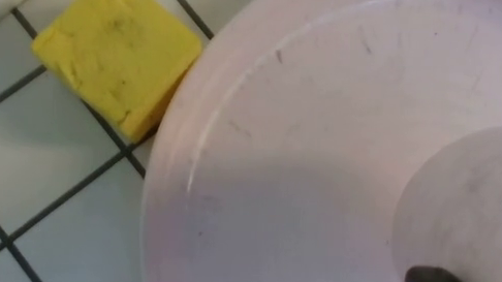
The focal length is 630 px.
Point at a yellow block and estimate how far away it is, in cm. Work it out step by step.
Position in the image: (118, 48)
Edge pixels: (69, 6), (171, 94)
Size in the image = √((171 - 69)² + (94 - 6)²) = 135 px
Physical size ≈ 4.3 cm
Distance from the camera = focal length · physical size / size in the image = 630 · 4.3 / 135 = 20.1 cm
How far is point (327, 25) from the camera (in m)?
0.215
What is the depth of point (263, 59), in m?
0.215
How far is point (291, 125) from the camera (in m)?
0.215
